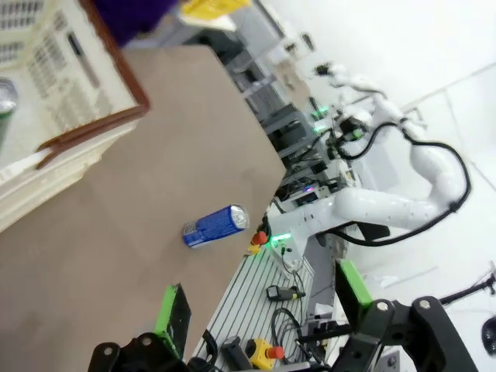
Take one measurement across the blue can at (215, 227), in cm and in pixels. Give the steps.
Actual size ≈ 4.7 cm
Opposite edges: (210, 214), (219, 238)
Size in pixels = √((219 − 210)² + (238 − 214)²) = 26 px
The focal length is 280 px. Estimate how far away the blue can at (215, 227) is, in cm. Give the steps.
Distance = focal length × actual size ÷ size in pixels = 280 × 4.7 ÷ 26 = 50.6 cm
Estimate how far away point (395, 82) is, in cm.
371.0
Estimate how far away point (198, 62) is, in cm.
83.1
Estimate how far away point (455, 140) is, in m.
3.809
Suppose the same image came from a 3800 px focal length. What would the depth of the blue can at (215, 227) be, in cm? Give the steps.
Distance = focal length × actual size ÷ size in pixels = 3800 × 4.7 ÷ 26 = 686.9 cm
